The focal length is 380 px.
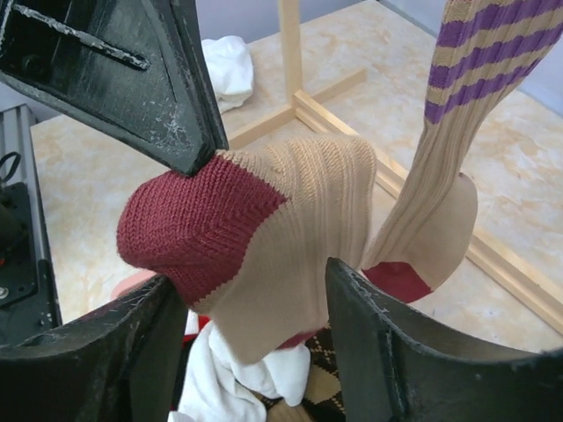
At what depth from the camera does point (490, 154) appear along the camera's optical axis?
515 millimetres

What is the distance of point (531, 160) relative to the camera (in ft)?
1.650

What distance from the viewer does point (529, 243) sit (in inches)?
17.08

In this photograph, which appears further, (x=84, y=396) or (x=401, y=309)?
(x=401, y=309)

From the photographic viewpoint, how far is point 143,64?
10.8 centimetres

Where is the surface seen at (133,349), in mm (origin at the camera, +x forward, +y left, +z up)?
(82, 33, -30)

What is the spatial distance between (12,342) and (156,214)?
1.396 feet

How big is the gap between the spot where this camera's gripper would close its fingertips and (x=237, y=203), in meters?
0.047

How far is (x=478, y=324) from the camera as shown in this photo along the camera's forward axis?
0.384 meters

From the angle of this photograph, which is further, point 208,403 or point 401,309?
point 208,403

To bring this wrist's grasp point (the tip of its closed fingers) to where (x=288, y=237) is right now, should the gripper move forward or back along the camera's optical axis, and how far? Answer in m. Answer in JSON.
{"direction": "back", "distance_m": 0.023}

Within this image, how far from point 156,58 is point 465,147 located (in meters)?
0.194

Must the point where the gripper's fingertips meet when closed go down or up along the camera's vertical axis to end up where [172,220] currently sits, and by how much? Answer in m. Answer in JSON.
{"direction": "up", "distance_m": 0.019}

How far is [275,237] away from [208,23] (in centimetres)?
70.5

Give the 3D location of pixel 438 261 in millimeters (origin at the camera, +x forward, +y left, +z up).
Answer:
(315, -128, -42)

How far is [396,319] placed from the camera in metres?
0.087

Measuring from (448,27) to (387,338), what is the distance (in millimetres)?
140

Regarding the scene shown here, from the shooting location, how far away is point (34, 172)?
567 mm

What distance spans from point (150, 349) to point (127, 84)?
75 mm

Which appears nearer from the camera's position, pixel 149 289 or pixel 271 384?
pixel 149 289

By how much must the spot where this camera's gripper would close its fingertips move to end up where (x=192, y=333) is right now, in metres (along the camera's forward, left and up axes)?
(0.174, 0.068, -0.084)

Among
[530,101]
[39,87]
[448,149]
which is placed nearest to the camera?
[39,87]

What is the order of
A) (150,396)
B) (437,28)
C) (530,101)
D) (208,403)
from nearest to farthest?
1. (150,396)
2. (208,403)
3. (530,101)
4. (437,28)

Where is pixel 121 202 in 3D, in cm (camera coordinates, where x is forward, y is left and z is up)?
(51.8, 22.1, 1.1)

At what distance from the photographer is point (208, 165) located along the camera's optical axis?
10.7 centimetres

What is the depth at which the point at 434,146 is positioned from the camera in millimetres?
222

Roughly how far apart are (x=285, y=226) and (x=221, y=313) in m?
0.044
